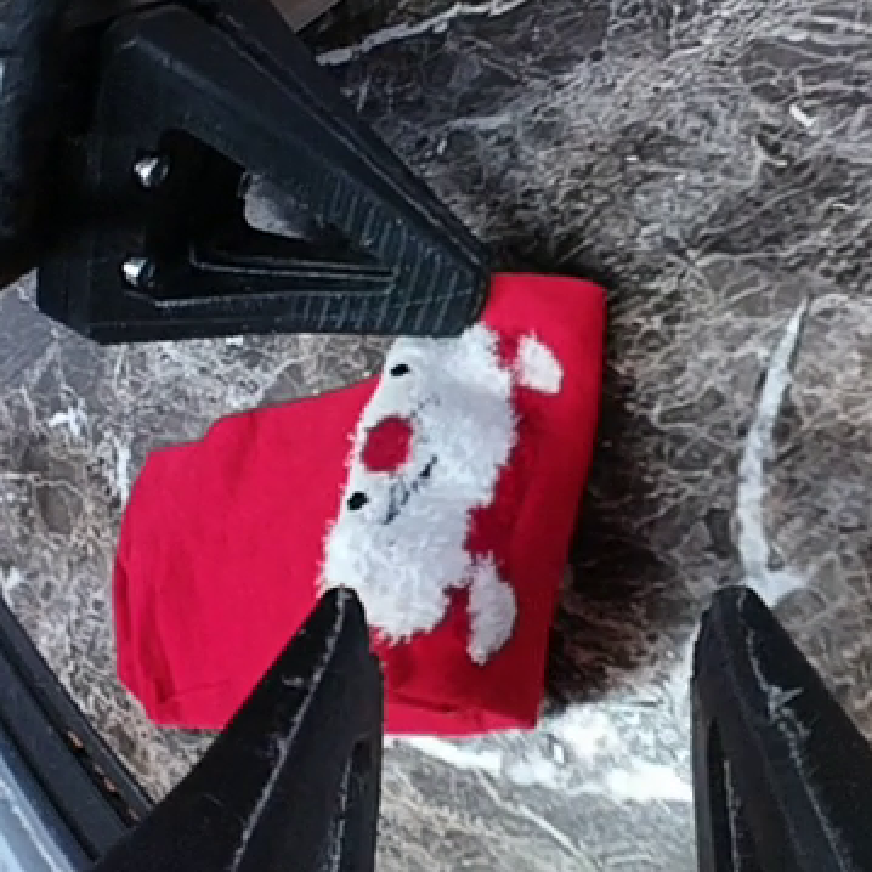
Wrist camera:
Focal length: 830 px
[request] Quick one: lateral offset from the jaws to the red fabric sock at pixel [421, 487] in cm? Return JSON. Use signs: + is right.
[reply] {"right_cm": -2}
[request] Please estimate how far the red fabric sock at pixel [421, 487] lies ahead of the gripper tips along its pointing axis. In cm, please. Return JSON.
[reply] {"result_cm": 4}
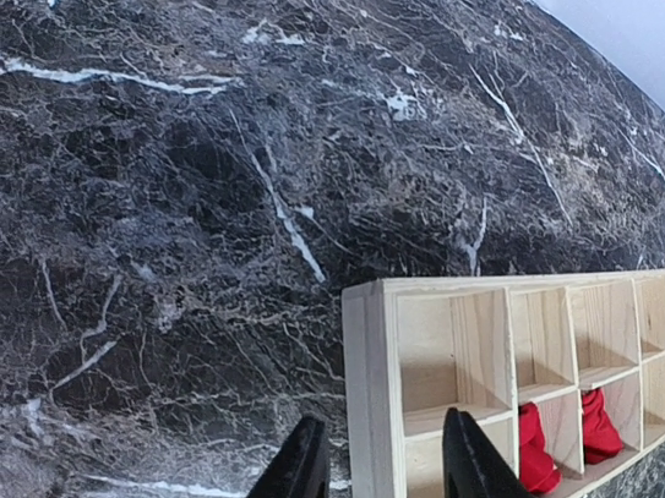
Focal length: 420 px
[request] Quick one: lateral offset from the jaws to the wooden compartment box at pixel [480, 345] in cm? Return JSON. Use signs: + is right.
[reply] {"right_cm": 6}
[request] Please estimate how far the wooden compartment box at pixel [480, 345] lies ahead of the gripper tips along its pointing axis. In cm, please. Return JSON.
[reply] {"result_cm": 13}
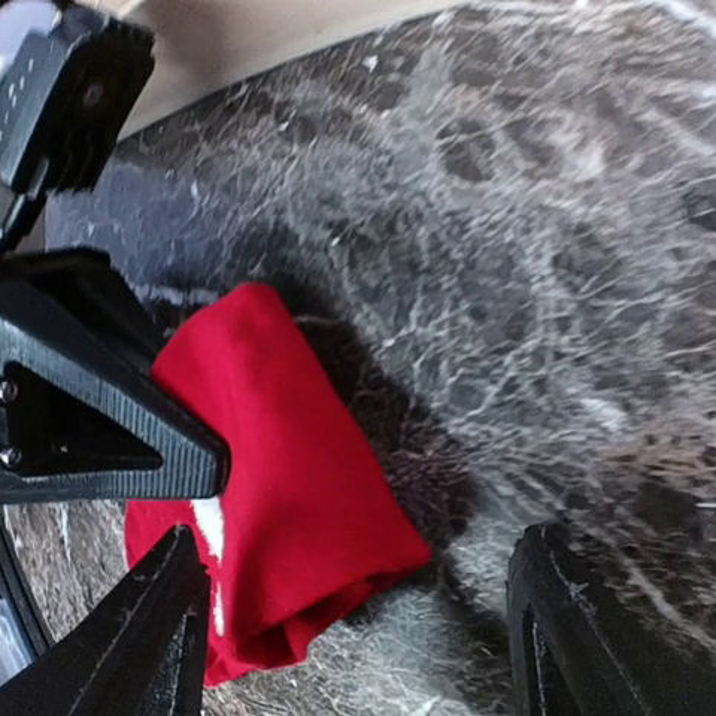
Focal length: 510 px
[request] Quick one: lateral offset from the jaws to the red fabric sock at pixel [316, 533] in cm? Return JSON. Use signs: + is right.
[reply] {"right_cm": -1}
